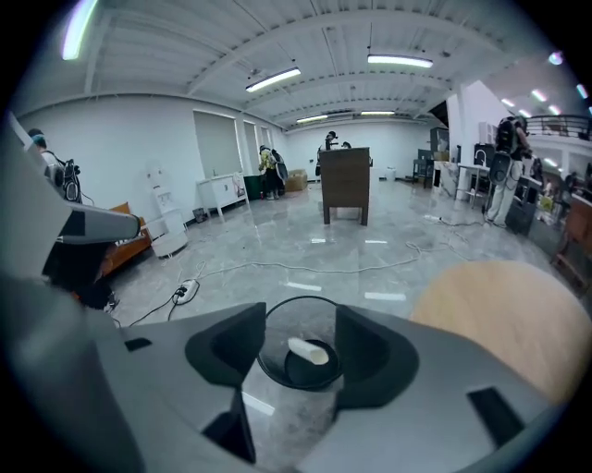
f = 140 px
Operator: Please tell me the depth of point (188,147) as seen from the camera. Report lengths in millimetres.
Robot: 2108
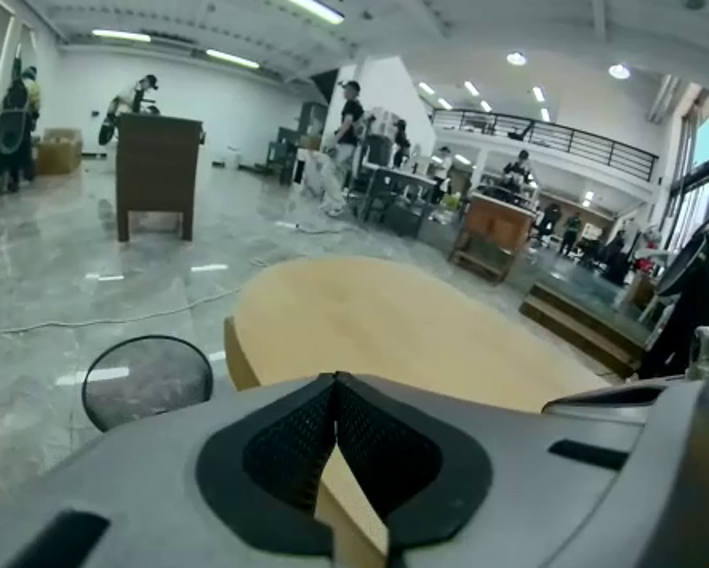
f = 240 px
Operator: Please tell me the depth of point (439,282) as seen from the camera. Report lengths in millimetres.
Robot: 578
